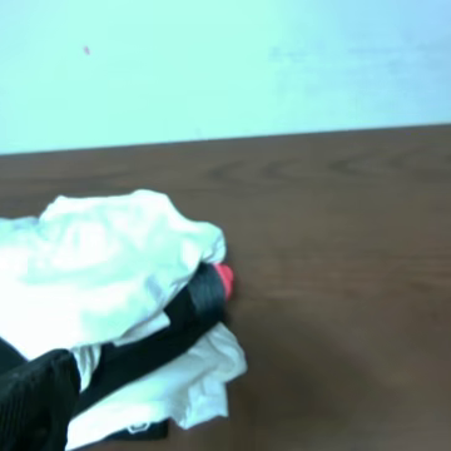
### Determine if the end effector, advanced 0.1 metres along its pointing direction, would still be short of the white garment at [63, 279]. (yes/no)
Yes

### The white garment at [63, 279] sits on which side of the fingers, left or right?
Left

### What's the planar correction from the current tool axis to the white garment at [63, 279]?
Left 0.159 metres / down 0.102 metres

